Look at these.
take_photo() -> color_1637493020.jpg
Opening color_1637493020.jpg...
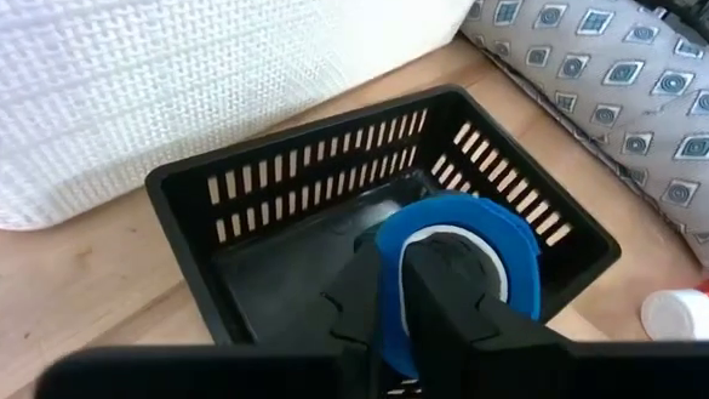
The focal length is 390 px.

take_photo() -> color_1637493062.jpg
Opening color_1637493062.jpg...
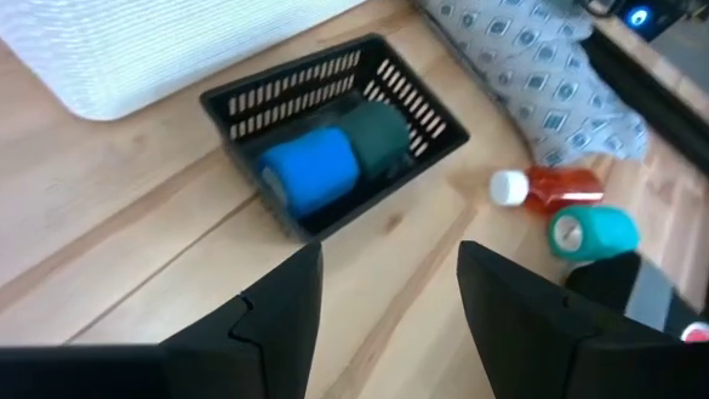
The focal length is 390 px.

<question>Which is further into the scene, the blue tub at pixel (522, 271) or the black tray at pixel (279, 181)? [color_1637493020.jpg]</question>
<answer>The black tray.</answer>
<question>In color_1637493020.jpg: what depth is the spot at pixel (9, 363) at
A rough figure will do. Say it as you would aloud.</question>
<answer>One hundred forty-one millimetres.</answer>
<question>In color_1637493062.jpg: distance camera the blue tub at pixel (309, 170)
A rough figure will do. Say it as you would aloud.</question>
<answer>Two hundred forty-two millimetres.</answer>
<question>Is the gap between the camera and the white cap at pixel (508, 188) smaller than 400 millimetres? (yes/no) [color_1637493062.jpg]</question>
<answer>Yes.</answer>
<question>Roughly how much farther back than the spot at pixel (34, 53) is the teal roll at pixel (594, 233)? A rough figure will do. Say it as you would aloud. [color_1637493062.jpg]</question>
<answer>Eighty-eight millimetres.</answer>
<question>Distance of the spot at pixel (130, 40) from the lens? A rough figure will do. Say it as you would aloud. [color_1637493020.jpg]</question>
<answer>One hundred thirty millimetres.</answer>
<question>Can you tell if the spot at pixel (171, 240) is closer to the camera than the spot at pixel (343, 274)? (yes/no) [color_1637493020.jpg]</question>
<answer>No.</answer>
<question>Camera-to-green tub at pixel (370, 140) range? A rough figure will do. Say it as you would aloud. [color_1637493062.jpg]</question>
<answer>Two hundred seventy millimetres.</answer>
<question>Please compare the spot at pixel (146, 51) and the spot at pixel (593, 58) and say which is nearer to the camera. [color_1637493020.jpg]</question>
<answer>The spot at pixel (146, 51).</answer>
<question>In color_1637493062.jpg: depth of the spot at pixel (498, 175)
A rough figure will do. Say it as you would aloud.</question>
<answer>Three hundred thirty-two millimetres.</answer>
